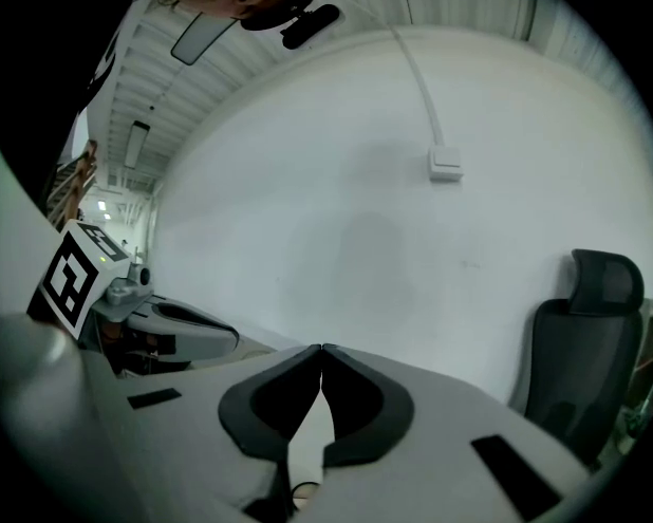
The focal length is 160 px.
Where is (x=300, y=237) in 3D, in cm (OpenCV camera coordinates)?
(-8.8, -8.3, 53.2)

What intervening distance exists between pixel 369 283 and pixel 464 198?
356 mm

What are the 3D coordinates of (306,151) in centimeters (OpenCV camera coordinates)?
(-7.4, -42.4, 54.0)

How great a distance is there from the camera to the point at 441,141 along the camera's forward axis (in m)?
0.346

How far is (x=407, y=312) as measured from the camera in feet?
1.270

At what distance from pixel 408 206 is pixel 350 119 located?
1.326 ft

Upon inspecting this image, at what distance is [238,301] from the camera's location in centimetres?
65.5

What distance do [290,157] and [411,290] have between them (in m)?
0.647

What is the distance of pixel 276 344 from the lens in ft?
1.815

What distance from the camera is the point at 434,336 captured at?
352 millimetres

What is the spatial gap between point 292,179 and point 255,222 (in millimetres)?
237

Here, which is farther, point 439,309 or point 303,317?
point 303,317

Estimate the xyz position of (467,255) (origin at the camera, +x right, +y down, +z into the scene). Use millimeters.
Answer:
(361, -16, 330)

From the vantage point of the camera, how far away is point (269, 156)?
62.2cm

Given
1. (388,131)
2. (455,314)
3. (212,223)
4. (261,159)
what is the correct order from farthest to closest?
(212,223) > (261,159) > (388,131) > (455,314)

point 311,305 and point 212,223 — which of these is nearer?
point 311,305

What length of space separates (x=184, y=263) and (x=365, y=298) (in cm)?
128.9

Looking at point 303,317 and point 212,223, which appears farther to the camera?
point 212,223

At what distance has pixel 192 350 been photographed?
9.6cm

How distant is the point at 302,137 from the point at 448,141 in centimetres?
53.0

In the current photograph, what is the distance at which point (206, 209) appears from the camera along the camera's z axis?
837mm

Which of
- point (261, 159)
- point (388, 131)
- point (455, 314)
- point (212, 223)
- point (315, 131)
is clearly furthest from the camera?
point (212, 223)

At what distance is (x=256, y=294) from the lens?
0.607 metres
